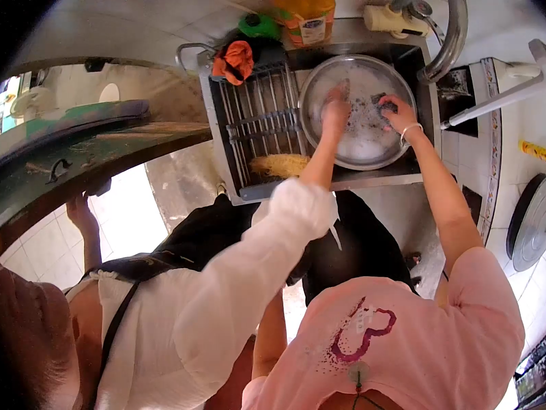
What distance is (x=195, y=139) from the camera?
72.7 cm

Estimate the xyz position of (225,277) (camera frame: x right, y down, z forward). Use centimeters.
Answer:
(-5.7, 8.3, 23.2)

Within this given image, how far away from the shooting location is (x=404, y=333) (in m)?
0.166

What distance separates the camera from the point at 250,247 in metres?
0.282

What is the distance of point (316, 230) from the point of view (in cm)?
32.2

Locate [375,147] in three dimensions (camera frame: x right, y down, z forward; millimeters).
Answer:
(304, -178, 567)

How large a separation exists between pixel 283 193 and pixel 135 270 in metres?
0.273

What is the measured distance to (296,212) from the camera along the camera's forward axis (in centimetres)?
31.0

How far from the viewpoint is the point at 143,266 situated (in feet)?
0.970

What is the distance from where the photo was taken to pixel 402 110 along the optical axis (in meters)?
0.375

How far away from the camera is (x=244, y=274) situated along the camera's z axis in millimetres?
238

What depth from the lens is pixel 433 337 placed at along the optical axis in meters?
0.136

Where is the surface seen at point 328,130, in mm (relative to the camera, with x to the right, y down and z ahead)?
(108, -149, 392)
